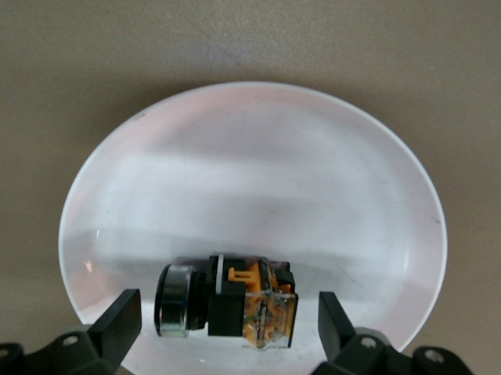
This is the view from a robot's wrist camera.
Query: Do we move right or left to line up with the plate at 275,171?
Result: right
